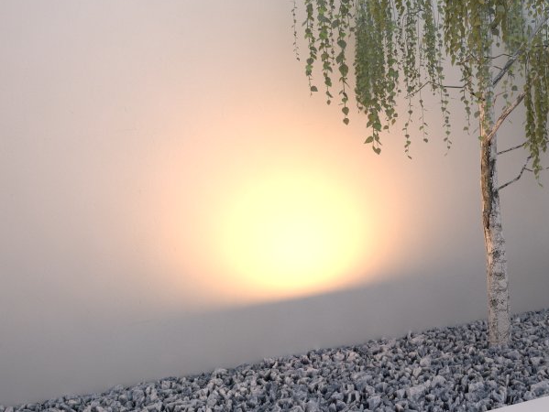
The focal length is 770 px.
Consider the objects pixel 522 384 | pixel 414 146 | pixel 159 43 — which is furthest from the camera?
pixel 414 146

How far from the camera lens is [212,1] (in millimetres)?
3893

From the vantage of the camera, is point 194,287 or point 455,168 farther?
point 455,168

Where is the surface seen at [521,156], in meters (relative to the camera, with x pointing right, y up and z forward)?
(1.38, 0.29, 4.27)

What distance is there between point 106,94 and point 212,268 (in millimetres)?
913

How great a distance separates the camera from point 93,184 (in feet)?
12.5

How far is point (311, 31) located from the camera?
3.65 metres

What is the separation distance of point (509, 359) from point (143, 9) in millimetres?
2304

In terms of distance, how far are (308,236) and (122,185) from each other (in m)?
0.87

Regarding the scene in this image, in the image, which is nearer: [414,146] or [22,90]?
[22,90]

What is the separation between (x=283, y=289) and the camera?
13.2 feet

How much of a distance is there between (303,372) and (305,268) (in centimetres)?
60

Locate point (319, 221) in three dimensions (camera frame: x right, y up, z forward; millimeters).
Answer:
(228, -77, 4032)

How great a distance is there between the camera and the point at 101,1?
12.5ft

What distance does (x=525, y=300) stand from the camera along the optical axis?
14.1 feet

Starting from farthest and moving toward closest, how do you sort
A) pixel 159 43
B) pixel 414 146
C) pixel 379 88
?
pixel 414 146 > pixel 159 43 > pixel 379 88

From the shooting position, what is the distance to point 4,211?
375cm

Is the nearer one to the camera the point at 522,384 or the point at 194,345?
the point at 522,384

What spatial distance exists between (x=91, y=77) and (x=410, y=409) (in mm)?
2059

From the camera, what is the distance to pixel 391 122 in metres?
3.77

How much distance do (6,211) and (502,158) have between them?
7.81 feet

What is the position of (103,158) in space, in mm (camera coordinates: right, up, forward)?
(-716, 209, 3824)

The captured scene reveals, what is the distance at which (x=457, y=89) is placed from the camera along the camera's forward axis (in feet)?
13.7
